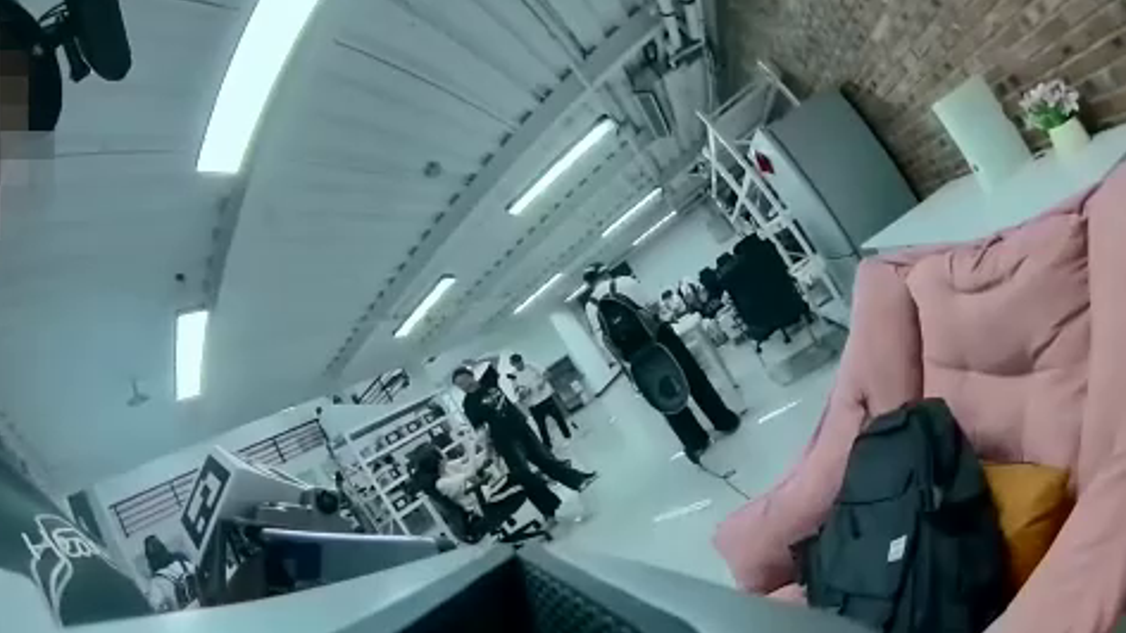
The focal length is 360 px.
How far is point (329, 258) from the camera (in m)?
2.74
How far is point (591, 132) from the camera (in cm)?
261.1
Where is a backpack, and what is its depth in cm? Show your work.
Position in the image: (629, 329)
Endpoints: (608, 293), (642, 345)
Apparent size = sqrt((642 - 608)**2 + (345 - 293)**2) = 62 px
Physical size ~ 41.5 cm
Depth = focal length * physical size / apparent size = 360 * 41.5 / 62 = 241.0 cm
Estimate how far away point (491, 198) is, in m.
3.08
